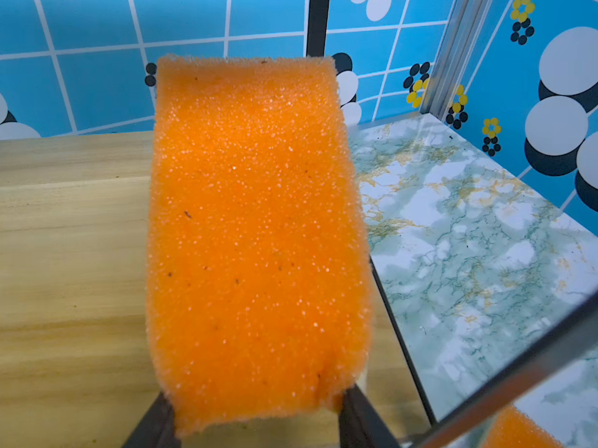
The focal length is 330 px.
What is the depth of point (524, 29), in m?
0.475
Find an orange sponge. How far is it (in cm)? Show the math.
Location: (257, 240)
Opposite edges: (258, 418), (260, 59)
Apparent size = sqrt((260 - 258)^2 + (418 - 59)^2) = 359 px
Real size: about 11.3 cm
Depth = focal length * real size / apparent size = 330 * 11.3 / 359 = 10.4 cm
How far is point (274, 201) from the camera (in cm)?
10.5
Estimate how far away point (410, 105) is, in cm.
63.1
